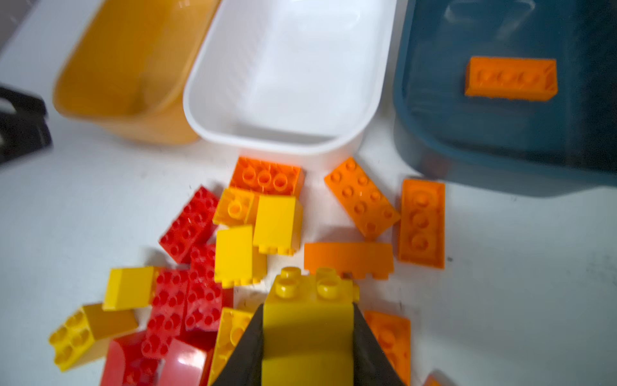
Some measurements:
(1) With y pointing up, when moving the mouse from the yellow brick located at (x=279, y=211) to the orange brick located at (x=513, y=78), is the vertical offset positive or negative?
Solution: Positive.
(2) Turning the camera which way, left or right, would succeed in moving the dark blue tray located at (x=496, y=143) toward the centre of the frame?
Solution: Right.
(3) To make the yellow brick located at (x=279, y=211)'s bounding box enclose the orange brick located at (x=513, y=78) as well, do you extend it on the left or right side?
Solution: Right.
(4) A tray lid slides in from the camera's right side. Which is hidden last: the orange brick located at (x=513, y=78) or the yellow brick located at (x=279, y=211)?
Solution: The yellow brick.
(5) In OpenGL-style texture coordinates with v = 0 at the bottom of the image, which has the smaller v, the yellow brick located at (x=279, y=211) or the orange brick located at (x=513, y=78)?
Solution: The yellow brick.
